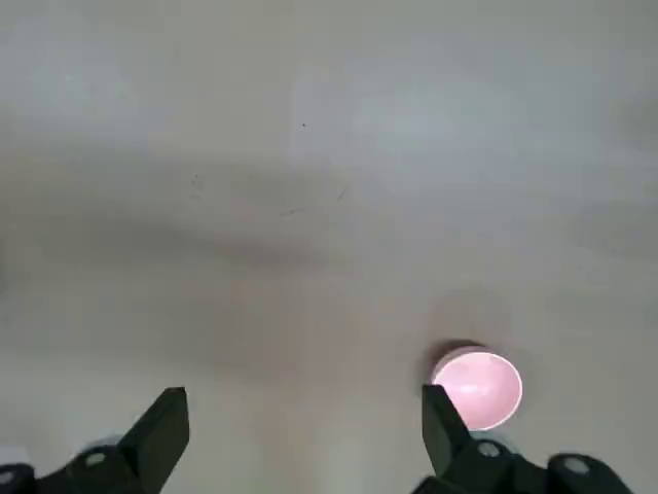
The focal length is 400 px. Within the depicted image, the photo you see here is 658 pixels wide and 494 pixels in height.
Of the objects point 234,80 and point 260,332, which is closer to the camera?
point 234,80

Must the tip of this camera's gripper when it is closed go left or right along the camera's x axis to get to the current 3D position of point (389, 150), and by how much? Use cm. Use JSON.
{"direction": "right", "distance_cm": 8.3}

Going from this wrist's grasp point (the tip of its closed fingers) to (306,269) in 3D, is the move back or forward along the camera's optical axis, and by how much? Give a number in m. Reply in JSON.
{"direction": "forward", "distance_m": 0.388}

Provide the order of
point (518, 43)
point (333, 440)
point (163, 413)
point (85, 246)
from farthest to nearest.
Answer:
1. point (333, 440)
2. point (85, 246)
3. point (518, 43)
4. point (163, 413)

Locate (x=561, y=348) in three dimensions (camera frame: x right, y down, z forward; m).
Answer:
(0.327, 0.141, 0.559)

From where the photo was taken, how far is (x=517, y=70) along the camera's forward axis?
0.474 m

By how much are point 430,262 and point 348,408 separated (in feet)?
0.824

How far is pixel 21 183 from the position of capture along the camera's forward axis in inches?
20.78

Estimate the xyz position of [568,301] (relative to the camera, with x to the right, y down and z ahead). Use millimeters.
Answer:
(326, 72, 542)

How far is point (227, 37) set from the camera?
1.561 feet

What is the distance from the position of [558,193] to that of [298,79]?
0.359m

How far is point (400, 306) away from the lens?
55.2 cm

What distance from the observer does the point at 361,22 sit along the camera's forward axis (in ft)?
1.531

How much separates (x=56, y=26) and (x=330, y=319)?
0.503 metres

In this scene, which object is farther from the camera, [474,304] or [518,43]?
[474,304]

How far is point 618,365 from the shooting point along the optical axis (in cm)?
56.3

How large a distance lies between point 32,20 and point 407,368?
0.658 meters

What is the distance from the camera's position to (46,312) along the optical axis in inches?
22.54

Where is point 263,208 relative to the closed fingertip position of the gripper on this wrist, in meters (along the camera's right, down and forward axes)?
(-0.079, -0.108, 0.369)

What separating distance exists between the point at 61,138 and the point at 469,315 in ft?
1.943

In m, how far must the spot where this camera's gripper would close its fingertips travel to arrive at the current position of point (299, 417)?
0.489

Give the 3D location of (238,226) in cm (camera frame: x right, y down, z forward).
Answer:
(-12.3, -2.9, 53.2)

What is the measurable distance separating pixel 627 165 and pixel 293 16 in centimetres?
45.1

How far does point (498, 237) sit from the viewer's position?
1.718ft

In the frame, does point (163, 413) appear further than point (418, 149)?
No

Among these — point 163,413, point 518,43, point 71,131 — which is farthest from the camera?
point 71,131

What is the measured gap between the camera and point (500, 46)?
0.468 meters
